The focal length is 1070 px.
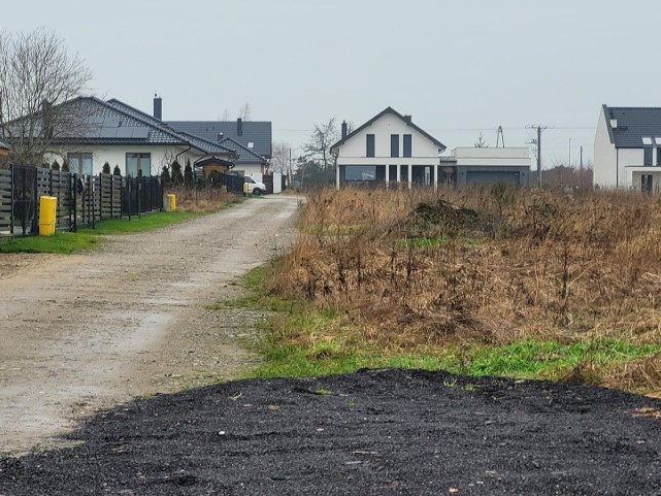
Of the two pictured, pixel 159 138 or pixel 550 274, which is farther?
pixel 159 138

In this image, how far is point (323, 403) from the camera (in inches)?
300

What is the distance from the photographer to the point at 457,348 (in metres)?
9.98

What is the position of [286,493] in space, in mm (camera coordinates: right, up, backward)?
(-219, -1211, -5270)

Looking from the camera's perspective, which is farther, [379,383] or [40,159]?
[40,159]

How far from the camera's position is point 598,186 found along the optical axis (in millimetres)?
36090

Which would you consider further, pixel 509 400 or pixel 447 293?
pixel 447 293

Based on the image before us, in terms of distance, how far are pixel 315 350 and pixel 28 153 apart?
3856 centimetres

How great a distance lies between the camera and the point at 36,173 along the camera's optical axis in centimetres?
2560

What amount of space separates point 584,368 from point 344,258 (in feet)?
24.3

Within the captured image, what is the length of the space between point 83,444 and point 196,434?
695 millimetres

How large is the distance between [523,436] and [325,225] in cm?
1608

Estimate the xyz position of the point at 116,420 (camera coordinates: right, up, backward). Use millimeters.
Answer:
(-1473, -1183, -7372)

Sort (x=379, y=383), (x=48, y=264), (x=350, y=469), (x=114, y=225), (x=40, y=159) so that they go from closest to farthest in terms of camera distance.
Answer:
(x=350, y=469)
(x=379, y=383)
(x=48, y=264)
(x=114, y=225)
(x=40, y=159)

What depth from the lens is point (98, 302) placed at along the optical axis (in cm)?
1454

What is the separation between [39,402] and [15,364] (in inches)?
73.0

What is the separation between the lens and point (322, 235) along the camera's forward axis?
18.1 meters

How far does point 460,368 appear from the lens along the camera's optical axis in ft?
29.8

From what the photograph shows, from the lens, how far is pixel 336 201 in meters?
28.8

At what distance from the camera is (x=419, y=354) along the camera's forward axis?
9959mm

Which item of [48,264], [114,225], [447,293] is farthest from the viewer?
[114,225]

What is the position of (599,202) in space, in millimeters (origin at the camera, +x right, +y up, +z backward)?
(5993, 1011, -23731)

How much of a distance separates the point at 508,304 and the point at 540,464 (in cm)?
594
